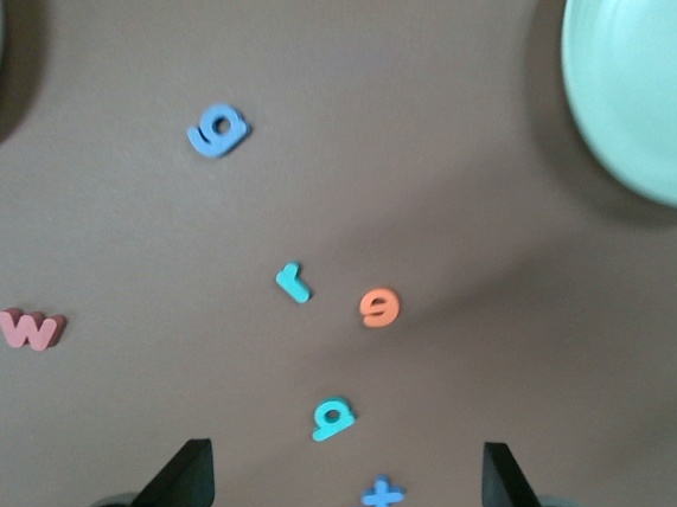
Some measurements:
fingertips—the green plate located at <670, 96> distance?
28.8 centimeters from the fingertips.
